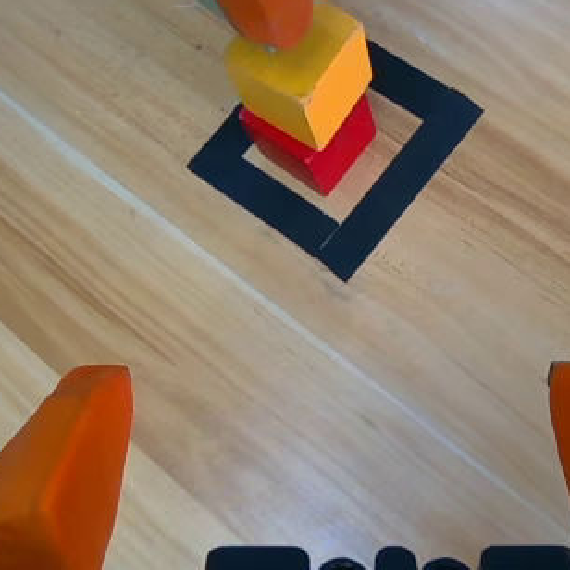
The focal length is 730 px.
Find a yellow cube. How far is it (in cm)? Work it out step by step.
Location: (306, 87)
Opposite edges: (263, 119), (336, 10)
Size in pixels = √((336 − 263)² + (119 − 10)²) = 131 px
Actual size ≈ 5.1 cm
Depth = focal length × actual size ÷ size in pixels = 730 × 5.1 ÷ 131 = 28.4 cm
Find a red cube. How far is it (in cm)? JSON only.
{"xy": [322, 167], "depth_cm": 31.8}
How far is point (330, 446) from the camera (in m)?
0.320
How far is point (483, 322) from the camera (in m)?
0.316
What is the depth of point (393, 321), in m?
0.325
